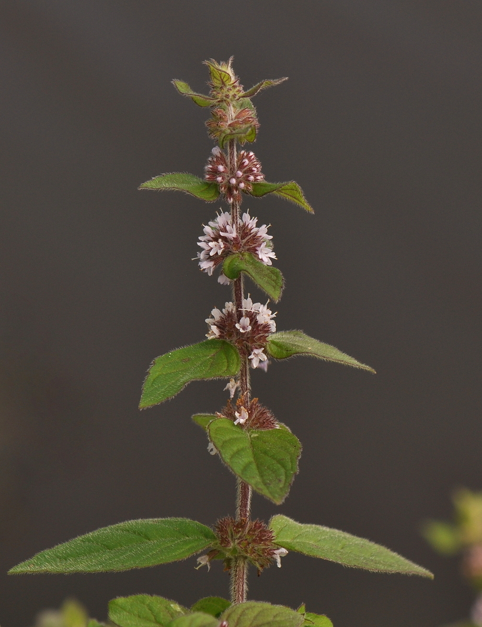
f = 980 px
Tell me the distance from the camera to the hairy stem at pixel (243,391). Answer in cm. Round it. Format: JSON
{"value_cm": 20}
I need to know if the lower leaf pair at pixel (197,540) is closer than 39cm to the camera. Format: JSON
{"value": true}
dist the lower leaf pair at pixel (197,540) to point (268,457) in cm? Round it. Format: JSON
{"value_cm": 3}
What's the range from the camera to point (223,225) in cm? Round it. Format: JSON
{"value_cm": 19}
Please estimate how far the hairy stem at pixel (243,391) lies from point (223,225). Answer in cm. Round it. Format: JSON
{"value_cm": 3}
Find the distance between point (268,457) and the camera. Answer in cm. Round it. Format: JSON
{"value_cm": 18}
